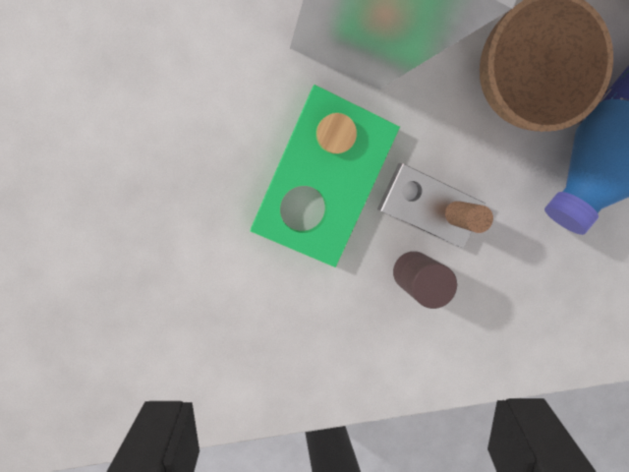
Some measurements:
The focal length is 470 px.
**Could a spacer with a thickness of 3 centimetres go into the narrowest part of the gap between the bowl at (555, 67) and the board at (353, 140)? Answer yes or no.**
yes

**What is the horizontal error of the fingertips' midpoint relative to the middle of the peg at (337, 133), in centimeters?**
8

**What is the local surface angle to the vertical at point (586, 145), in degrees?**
6

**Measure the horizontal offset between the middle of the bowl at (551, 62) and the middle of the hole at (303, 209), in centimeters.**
18

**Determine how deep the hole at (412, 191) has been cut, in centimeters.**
1

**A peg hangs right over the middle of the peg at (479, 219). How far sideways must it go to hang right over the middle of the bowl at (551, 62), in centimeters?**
11

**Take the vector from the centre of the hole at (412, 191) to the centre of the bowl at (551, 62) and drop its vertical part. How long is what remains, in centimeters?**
11

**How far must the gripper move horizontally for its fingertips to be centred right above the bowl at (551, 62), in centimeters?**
20

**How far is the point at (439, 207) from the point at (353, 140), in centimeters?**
8

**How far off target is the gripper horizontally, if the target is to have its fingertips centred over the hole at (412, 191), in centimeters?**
10

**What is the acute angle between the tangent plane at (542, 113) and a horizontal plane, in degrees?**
56

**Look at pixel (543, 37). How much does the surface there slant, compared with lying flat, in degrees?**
48

